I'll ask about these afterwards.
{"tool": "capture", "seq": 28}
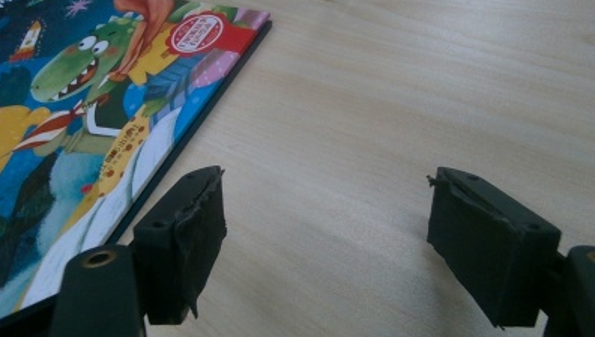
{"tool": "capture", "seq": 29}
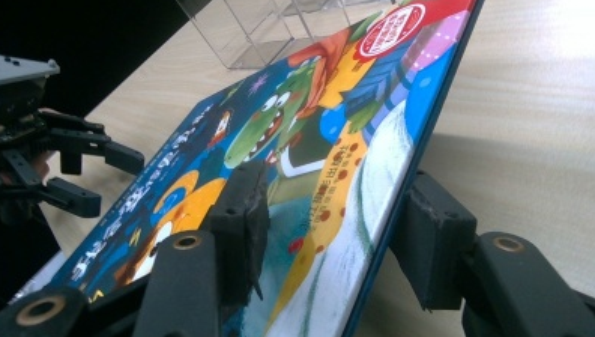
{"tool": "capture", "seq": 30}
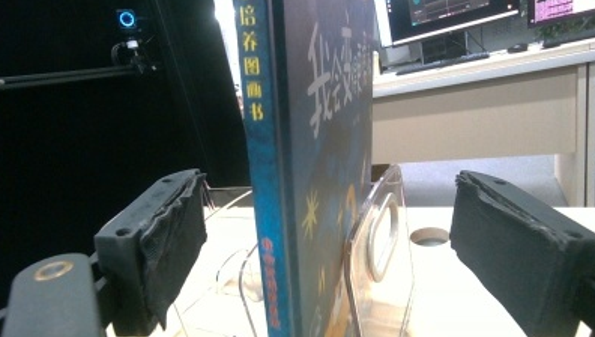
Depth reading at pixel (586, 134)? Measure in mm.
approx. 1247 mm
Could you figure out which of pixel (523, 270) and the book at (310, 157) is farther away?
the book at (310, 157)
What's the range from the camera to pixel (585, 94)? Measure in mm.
approx. 1200 mm
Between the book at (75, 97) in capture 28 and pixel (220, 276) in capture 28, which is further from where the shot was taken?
the book at (75, 97) in capture 28
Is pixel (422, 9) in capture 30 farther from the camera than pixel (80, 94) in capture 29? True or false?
true
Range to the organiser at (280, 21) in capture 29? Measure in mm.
approx. 392 mm
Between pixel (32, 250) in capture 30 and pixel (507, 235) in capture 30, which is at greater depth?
pixel (32, 250) in capture 30
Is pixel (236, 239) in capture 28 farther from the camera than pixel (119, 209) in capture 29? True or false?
false
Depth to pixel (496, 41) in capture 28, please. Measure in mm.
approx. 153 mm
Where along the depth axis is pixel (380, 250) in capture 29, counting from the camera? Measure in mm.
approx. 74 mm
